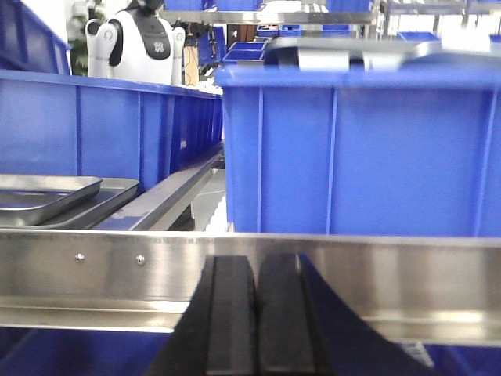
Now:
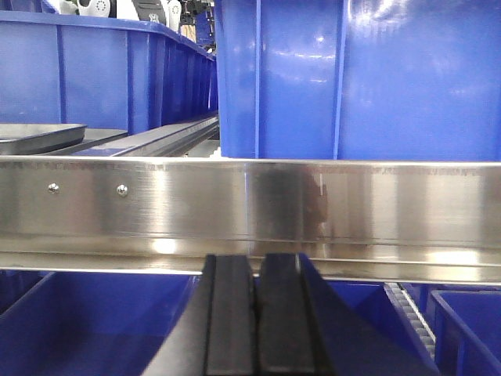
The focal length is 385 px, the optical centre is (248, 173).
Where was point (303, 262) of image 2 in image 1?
on the gripper
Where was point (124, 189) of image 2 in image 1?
[142, 259]
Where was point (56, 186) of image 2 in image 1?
[82, 256]
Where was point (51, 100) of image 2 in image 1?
[68, 151]
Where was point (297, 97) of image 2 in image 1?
[294, 177]
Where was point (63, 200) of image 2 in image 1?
[87, 267]
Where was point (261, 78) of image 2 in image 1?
[263, 161]
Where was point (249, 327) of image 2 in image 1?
on the gripper
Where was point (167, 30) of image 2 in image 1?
[176, 89]
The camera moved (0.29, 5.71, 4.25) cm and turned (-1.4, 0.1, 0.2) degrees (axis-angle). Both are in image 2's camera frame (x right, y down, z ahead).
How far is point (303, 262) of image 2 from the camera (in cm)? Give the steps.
Match in image 1: it moves with the camera, so can't triangulate
Depth by eye ≈ 10.9 cm
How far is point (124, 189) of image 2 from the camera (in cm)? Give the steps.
Match in image 1: (142, 259)
Lens distortion: small
Corrected for the turn = (142, 259) rotated by (1.4, -0.1, -0.2) degrees = (142, 250)
Disparity in y = 250 - 189 = 61 px
Pixels from centre = 250 - 173 = 77 px
Depth = (focal length * move down - pixels from centre * move ahead) / disparity = (385 * 5.71 - 77 * 4.25) / 61 = (2198.35 - 327.25) / 61 = 1871.1 / 61 = 30.7 cm
